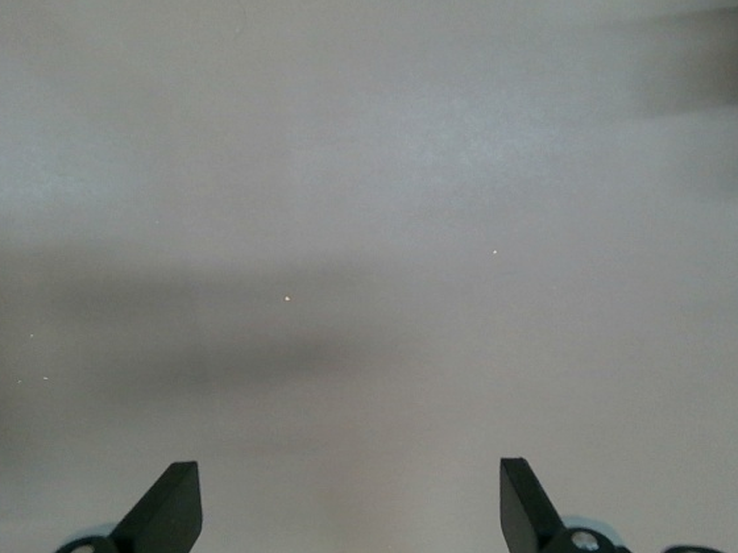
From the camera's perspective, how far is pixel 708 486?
612 millimetres

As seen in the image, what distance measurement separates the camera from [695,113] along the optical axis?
1.790 feet

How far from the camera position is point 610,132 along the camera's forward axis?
1.815ft

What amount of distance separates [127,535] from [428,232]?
1.609ft

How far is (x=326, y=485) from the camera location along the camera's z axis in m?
0.63

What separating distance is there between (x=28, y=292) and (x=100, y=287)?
3.48 inches

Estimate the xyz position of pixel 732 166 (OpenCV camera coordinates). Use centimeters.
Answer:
(40.4, -12.3, 55.2)

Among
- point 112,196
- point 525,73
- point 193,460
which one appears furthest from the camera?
point 193,460

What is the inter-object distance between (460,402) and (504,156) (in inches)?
11.49

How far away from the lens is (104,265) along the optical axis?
1.972ft

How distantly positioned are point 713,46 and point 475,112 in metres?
0.26

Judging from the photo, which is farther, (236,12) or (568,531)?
(236,12)

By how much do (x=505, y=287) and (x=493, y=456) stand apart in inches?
8.31

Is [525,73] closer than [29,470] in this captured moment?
Yes

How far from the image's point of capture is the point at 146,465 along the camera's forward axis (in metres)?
0.64

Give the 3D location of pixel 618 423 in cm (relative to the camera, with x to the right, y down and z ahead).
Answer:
(30.3, 17.8, 60.4)

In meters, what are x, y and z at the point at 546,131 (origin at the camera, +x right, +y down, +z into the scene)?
(0.195, -0.160, 0.556)

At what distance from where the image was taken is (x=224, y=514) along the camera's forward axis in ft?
2.12

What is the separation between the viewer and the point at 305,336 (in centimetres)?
60.5

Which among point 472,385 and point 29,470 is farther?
point 29,470

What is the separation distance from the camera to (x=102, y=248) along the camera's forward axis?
598 millimetres

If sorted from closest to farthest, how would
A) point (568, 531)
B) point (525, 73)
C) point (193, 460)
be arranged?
1. point (568, 531)
2. point (525, 73)
3. point (193, 460)

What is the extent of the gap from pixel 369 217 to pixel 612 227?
10.83 inches
